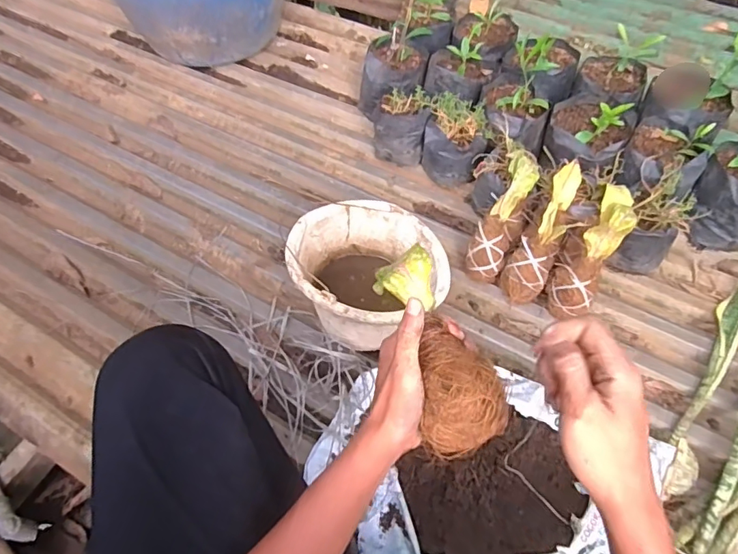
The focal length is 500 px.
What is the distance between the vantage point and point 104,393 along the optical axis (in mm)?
448

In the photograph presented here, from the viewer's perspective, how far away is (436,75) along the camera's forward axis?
3.432 ft

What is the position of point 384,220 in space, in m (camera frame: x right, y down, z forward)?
(0.026, -0.094, 0.827)

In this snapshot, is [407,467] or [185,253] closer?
[407,467]

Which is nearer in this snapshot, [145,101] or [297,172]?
[297,172]

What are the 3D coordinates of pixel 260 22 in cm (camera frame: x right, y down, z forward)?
(-27.2, -63.8, 122.3)

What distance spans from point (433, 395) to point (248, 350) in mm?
495

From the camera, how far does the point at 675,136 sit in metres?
0.943

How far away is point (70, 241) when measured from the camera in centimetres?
99.2

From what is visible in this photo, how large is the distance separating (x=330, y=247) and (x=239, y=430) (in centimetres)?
44.8

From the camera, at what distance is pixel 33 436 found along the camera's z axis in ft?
2.559

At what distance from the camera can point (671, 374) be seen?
0.842 m

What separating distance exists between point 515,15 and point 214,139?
0.918 m

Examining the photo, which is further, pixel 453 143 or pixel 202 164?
pixel 202 164

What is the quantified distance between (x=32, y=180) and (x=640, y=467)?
1248mm

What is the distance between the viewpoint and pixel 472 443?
41.8 cm

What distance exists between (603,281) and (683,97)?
38.7cm

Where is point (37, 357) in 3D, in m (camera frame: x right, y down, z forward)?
(-0.571, 0.138, 0.854)

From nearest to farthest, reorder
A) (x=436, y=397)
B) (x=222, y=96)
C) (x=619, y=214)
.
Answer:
(x=436, y=397)
(x=619, y=214)
(x=222, y=96)

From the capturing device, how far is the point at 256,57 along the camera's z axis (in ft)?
4.392

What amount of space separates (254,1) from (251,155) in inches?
14.85

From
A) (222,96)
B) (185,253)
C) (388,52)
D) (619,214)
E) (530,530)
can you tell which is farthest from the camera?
(222,96)

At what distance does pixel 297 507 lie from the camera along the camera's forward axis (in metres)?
0.406
